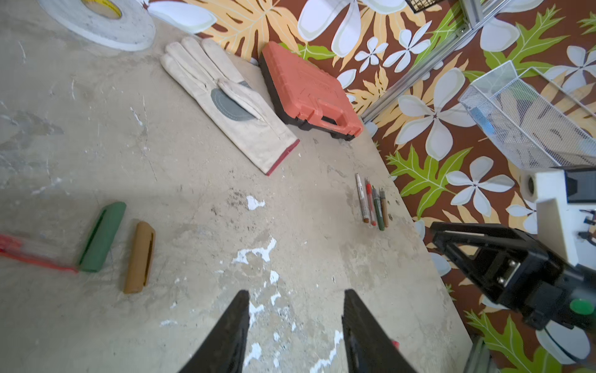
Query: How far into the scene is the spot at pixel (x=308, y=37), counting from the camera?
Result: around 50.3 centimeters
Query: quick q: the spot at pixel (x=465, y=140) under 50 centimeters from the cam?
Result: no
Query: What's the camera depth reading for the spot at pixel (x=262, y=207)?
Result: around 30.6 centimeters
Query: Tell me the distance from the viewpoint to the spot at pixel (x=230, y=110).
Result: around 33.7 centimeters
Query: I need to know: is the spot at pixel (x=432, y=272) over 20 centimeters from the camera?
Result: yes
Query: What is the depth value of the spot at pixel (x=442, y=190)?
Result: around 64.8 centimeters
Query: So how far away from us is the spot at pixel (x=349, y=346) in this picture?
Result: around 8.5 centimeters
